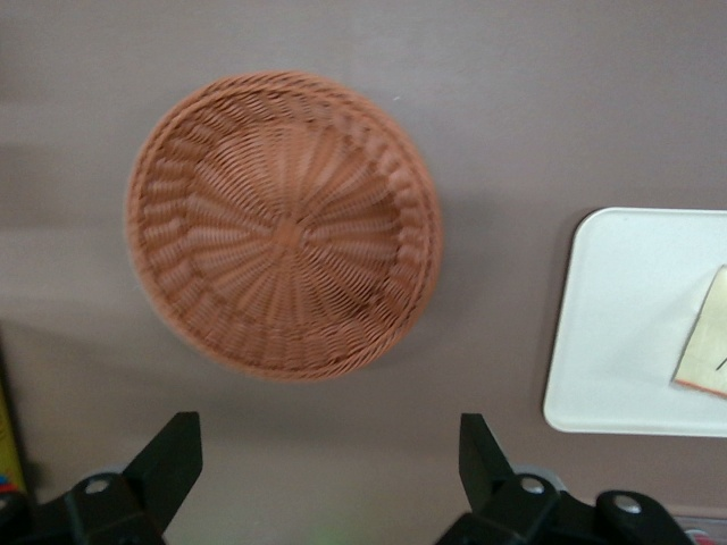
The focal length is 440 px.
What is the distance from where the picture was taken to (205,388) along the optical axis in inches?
20.71

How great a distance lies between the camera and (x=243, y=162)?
42.5cm

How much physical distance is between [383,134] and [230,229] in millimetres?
187

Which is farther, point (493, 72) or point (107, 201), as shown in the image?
point (107, 201)

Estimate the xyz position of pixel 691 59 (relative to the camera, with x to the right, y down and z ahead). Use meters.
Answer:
(0.291, -0.197, 0.394)

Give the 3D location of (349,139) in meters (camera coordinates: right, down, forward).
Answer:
(-0.016, -0.129, 0.408)

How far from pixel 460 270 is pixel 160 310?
0.307 metres

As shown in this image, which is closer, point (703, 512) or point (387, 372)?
point (387, 372)

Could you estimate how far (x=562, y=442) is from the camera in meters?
0.534

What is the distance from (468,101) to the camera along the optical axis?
41.1 cm

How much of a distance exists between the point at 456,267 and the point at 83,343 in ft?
1.431

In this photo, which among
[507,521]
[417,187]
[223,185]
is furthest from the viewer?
[223,185]

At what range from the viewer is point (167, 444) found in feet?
0.407

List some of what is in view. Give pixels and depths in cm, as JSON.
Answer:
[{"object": "sandwich", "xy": [704, 352], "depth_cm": 48.7}, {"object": "tray", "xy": [625, 330], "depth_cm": 48.2}, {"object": "basket", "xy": [284, 220], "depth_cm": 44.1}]

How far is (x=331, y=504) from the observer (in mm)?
580

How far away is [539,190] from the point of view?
0.436 meters

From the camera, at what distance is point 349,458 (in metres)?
0.553

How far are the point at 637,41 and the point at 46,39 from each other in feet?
1.766
